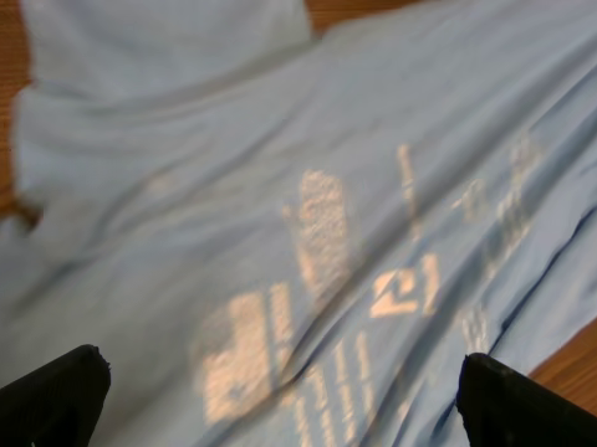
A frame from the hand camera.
The depth of the point at [116, 409] is 271 mm.
Of the two, the point at [4, 379] and the point at [345, 140], the farther is the point at [345, 140].
The distance from the camera to the point at [54, 253] is 261 mm.
